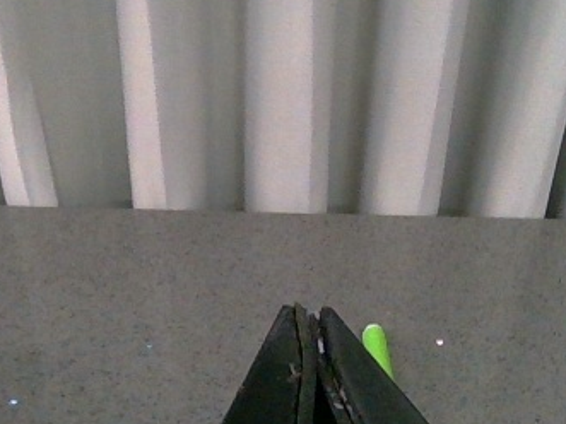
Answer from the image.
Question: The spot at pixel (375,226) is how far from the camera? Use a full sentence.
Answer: The camera is separated from the spot at pixel (375,226) by 62 centimeters.

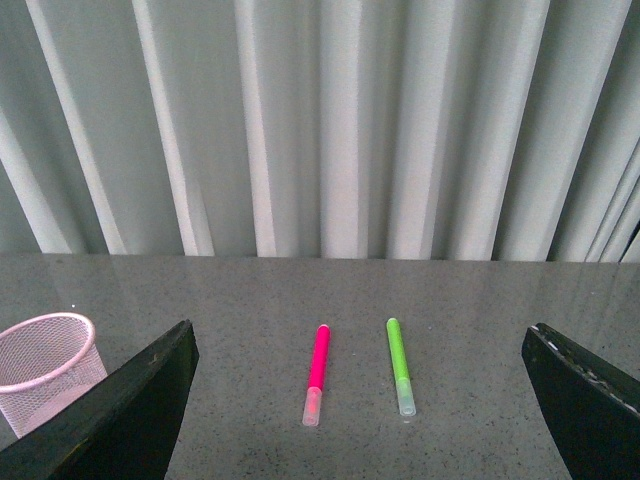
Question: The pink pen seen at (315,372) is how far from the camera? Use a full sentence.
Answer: The camera is separated from the pink pen seen at (315,372) by 42 centimeters.

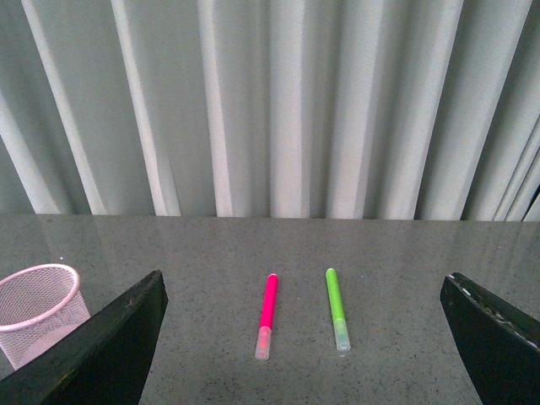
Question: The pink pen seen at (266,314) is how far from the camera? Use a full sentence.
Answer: The camera is separated from the pink pen seen at (266,314) by 42 centimeters.

